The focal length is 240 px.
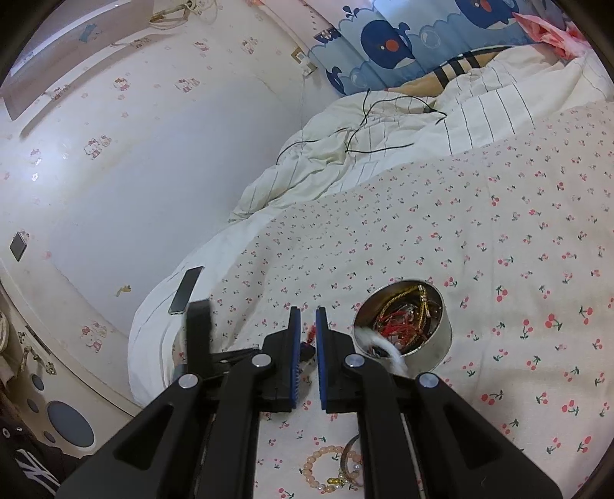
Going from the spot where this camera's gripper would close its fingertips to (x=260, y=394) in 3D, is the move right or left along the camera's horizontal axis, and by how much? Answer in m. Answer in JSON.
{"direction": "left", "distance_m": 0.017}

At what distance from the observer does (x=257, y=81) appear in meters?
1.02

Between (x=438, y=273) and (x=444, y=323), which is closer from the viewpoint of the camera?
(x=444, y=323)

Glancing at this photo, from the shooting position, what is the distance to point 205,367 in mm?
192

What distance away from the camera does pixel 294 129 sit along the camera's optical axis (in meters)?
1.09

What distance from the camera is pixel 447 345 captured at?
0.19 metres

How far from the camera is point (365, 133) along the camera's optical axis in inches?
28.39

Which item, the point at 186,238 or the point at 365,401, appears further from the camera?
the point at 186,238

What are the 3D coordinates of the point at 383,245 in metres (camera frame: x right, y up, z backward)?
(0.123, 0.021, -0.372)

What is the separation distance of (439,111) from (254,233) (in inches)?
27.08

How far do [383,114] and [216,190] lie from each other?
2.382 feet

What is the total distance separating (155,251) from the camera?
0.74 meters

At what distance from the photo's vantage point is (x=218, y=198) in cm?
88.5

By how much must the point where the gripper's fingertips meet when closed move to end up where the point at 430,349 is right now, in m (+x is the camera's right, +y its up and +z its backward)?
(0.106, -0.044, -0.047)

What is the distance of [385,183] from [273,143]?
28.95 inches

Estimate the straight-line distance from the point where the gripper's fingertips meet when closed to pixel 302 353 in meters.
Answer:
0.17

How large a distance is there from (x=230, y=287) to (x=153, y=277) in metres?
0.43

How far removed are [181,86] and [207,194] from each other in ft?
2.02

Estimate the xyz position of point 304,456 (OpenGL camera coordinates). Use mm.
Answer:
(-4, -215, -189)

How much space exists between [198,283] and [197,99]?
2.931ft

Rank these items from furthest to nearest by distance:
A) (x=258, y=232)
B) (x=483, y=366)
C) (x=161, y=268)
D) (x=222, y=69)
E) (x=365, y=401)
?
1. (x=222, y=69)
2. (x=161, y=268)
3. (x=258, y=232)
4. (x=483, y=366)
5. (x=365, y=401)

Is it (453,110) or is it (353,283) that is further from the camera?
(453,110)

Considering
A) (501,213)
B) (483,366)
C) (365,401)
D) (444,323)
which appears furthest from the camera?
(501,213)

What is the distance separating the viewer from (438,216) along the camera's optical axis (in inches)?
12.69

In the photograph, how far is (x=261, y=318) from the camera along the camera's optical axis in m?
0.47

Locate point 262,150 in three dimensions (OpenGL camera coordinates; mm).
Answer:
(-213, 497, -1000)

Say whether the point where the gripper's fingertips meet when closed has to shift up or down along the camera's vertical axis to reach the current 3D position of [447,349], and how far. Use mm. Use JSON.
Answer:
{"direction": "down", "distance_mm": 53}
